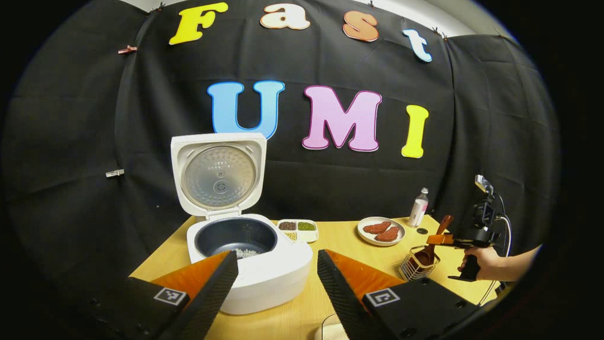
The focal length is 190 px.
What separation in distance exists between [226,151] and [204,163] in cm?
6.1

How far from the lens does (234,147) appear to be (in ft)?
1.358

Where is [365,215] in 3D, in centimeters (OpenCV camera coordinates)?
(32.3, 25.3, 88.3)

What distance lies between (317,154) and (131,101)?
91.0cm

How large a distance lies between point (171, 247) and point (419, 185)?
45.68 inches

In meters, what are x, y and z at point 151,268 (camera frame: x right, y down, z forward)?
(-0.427, 0.342, 0.348)

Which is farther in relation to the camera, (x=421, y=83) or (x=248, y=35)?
(x=421, y=83)

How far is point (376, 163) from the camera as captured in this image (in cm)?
82.9

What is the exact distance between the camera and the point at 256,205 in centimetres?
79.6

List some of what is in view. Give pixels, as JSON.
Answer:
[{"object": "wire chopstick holder", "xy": [417, 264]}]

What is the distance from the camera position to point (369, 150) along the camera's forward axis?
810mm

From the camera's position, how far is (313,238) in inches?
24.94

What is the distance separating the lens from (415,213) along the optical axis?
706mm

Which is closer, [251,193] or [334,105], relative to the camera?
[251,193]

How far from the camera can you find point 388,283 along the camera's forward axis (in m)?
0.085

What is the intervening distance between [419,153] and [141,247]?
1.576 metres

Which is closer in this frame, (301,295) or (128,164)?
(301,295)

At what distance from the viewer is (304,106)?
0.725 metres
